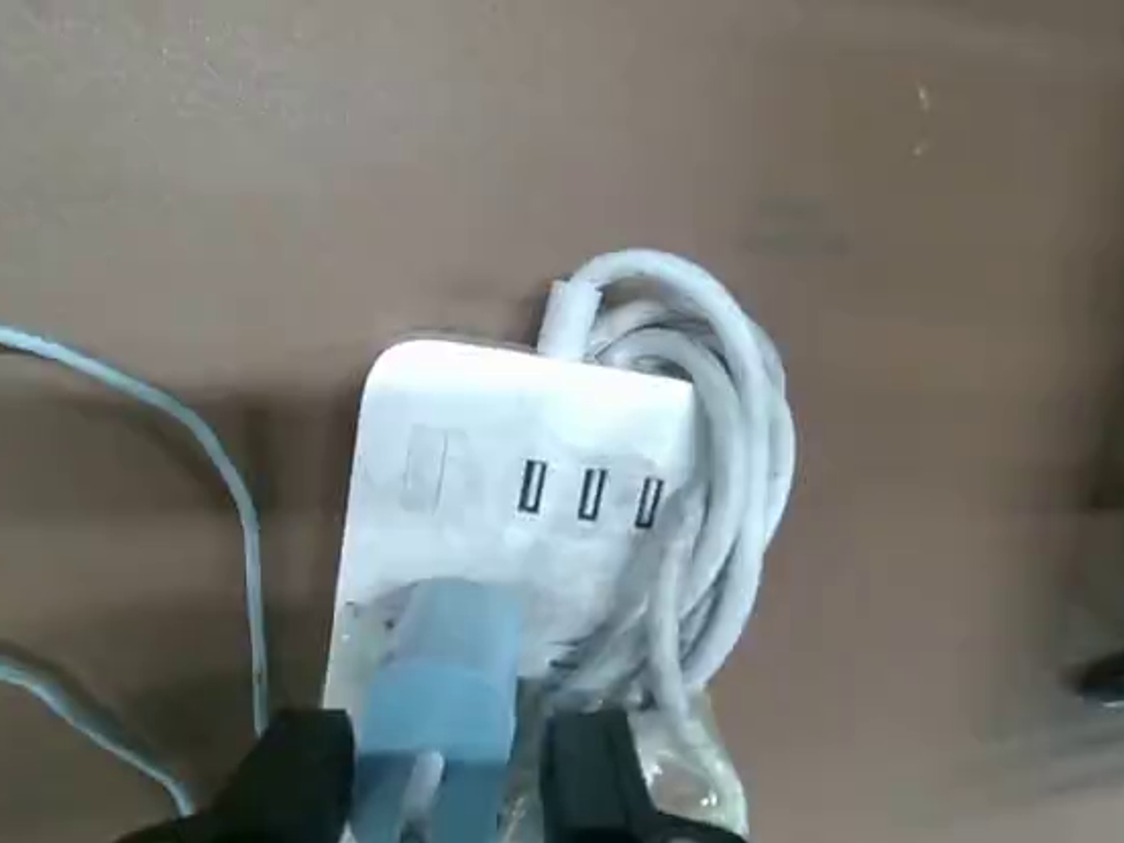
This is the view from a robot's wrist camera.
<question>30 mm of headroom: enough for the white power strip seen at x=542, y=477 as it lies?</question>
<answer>no</answer>
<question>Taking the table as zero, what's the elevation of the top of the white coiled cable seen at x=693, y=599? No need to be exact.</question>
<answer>66 mm</answer>
